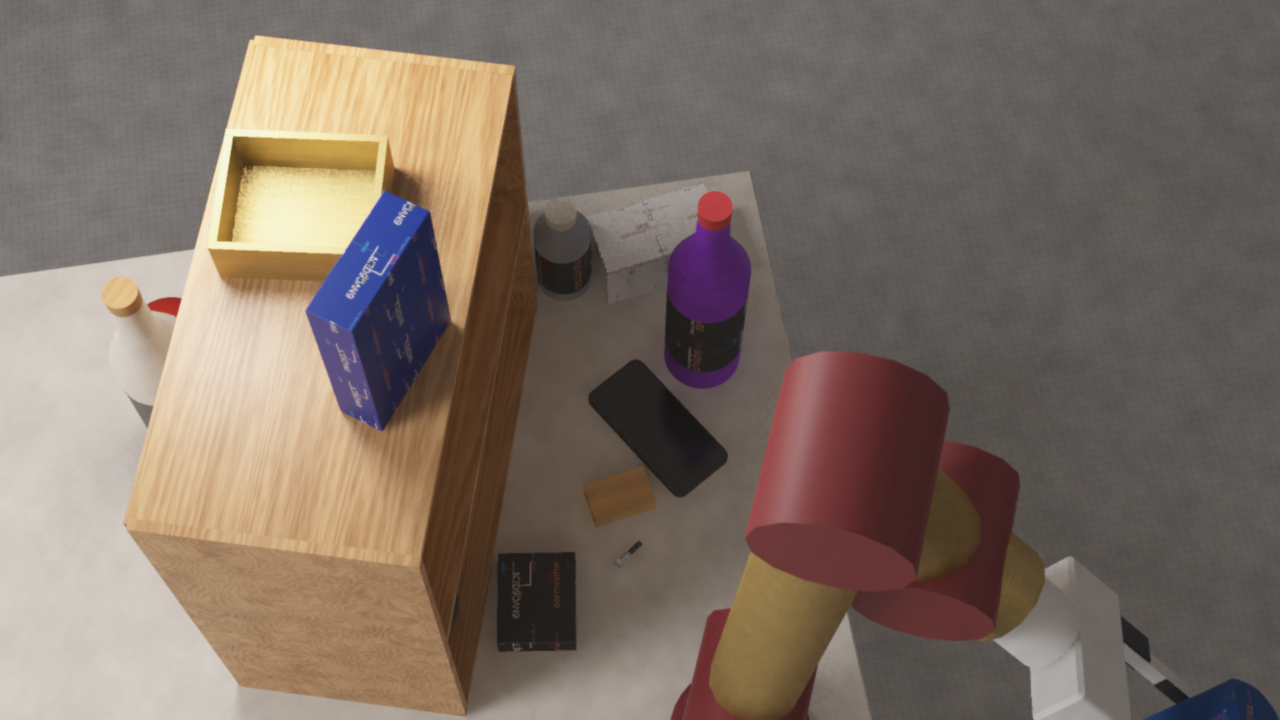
Estimate how far from the lens the tray @ (293,201) is.
=> 1.44 meters
Estimate how far from the lens the box @ (381,310) is.
=> 1.24 meters
Estimate how far from the lens the bottle @ (706,298) is.
=> 1.68 meters
Estimate how far from the lens point (448,44) is.
=> 3.00 meters
Estimate how far from the lens point (708,73) is.
=> 2.98 meters
Estimate how far from the lens the block @ (619,496) is.
=> 1.78 meters
